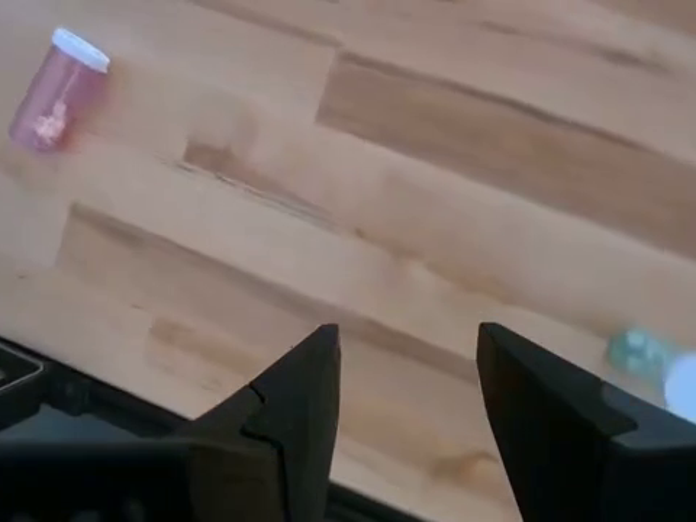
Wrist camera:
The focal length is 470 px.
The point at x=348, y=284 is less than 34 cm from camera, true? Yes
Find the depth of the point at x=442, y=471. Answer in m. Around 0.254 m
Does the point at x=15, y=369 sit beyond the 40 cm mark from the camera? No
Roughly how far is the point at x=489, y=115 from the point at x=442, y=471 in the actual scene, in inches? Around 7.5 in
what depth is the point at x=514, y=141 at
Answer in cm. Around 23.3 cm
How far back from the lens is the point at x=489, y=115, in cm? Around 23.4 cm
